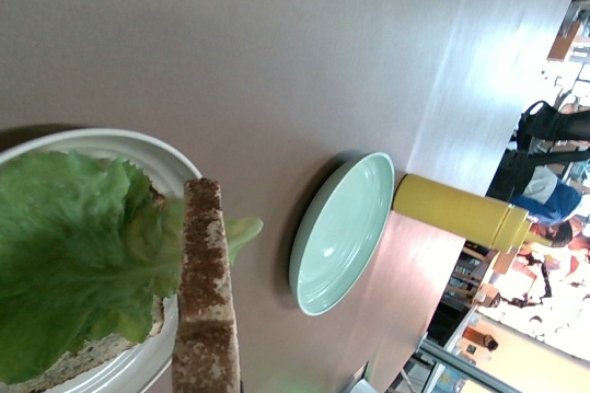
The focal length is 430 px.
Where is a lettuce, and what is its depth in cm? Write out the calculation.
Location: (68, 249)
Endpoints: (57, 358), (71, 152)
Size in pixels = sqrt((71 - 57)^2 + (358 - 152)^2) = 206 px
Actual size: about 9.4 cm
Distance = focal length * actual size / size in pixels = 430 * 9.4 / 206 = 19.6 cm
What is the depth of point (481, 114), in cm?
82.4
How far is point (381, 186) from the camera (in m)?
0.513
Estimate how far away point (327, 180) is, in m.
0.422
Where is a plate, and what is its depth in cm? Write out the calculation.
Location: (340, 230)
Endpoints: (300, 305), (382, 153)
Size in pixels = sqrt((382 - 300)^2 + (305 - 153)^2) = 173 px
Actual size: about 18.8 cm
Distance = focal length * actual size / size in pixels = 430 * 18.8 / 173 = 46.7 cm
